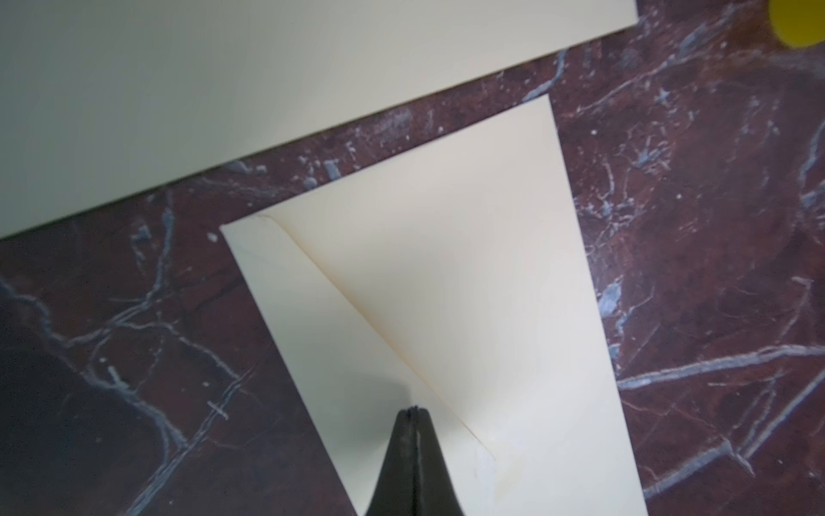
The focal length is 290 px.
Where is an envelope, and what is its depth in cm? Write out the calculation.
Location: (417, 273)
Edges: (312, 420), (596, 304)
Span in pixels = sqrt((596 - 312)**2 + (420 - 304)**2) = 307 px
Physical span ~ 11.1 cm
Distance from the camera = focal length * physical span / span in pixels = 290 * 11.1 / 307 = 10.5 cm
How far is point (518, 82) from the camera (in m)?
0.091
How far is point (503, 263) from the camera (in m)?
0.100
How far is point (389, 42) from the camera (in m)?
0.087
